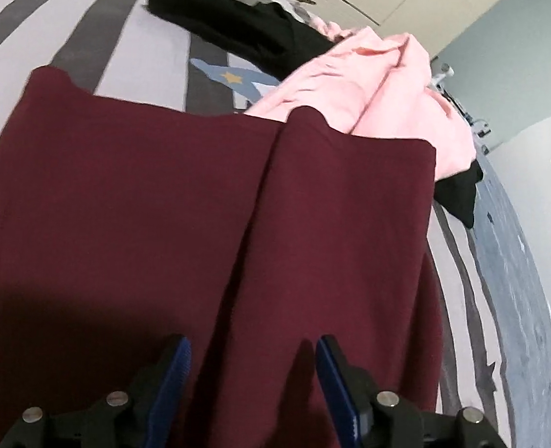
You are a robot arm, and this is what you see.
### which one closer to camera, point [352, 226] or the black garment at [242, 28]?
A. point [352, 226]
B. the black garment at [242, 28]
A

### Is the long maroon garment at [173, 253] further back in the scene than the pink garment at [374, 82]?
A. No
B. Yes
A

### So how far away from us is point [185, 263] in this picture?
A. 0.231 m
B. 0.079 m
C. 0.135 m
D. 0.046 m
C

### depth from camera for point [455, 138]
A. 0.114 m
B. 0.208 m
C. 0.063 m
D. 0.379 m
D

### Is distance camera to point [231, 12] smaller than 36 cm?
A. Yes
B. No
A

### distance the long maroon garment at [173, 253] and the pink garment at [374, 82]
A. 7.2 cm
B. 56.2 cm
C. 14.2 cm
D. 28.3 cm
D

